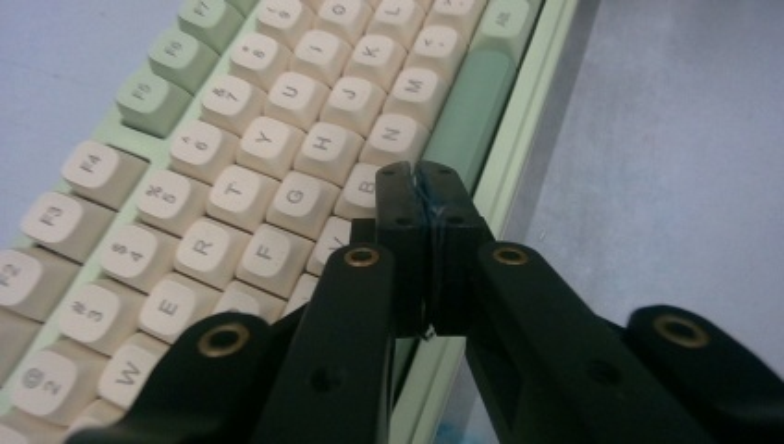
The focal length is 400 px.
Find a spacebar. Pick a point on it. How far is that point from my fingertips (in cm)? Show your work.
Where the fingertips would meet: pixel (410, 205), depth ≈ 10.8 cm
Spacebar: pixel (465, 132), depth ≈ 12.1 cm
Ahead = object depth - fingertip depth = 12.1 - 10.8 = 1.3 cm
Right of the fingertips ≈ 1.7 cm
Down from the fingertips ≈ -2.2 cm
Distance = √(ahead² + right² + down²) = √(1.3² + 1.7² + (-2.2)²) = 3.1 cm
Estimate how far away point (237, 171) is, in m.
0.122
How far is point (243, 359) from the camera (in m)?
0.058
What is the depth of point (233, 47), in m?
0.137
